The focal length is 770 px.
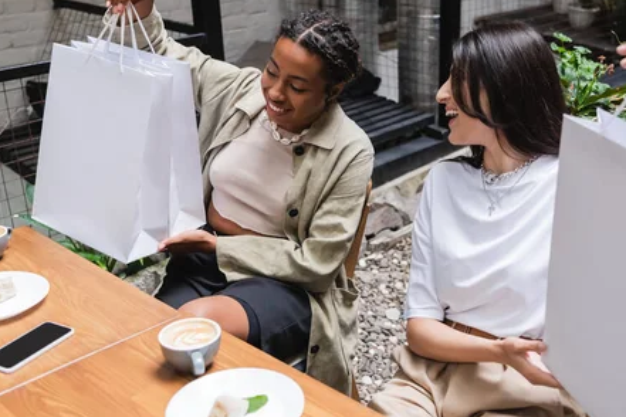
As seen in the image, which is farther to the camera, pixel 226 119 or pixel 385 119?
pixel 385 119

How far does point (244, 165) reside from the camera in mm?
1685

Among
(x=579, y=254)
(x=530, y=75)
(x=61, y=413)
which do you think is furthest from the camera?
(x=530, y=75)

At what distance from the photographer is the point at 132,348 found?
119 cm

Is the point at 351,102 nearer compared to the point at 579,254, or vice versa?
the point at 579,254

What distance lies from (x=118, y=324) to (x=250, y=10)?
351cm

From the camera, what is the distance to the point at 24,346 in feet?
3.94

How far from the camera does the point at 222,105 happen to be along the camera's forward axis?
1799 millimetres

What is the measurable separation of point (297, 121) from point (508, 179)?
49 cm

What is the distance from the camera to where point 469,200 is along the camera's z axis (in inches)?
53.3

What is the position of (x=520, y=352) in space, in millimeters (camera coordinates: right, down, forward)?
(308, 214, 1129)

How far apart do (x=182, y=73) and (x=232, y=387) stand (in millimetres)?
563

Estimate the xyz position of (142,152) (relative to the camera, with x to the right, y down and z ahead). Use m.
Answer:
(-0.29, -0.10, 1.31)

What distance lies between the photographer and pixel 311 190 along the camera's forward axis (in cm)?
160

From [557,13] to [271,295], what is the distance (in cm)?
519

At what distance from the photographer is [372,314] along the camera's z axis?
2.75 meters

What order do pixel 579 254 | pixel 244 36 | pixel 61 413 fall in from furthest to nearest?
pixel 244 36 > pixel 61 413 > pixel 579 254

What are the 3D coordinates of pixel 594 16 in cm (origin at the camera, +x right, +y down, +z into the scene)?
(217, -149, 582)

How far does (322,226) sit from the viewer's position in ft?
5.16

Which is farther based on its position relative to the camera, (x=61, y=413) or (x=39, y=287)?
(x=39, y=287)

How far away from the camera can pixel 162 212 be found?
1379mm

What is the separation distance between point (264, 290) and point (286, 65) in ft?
1.50

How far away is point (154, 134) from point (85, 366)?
404 millimetres
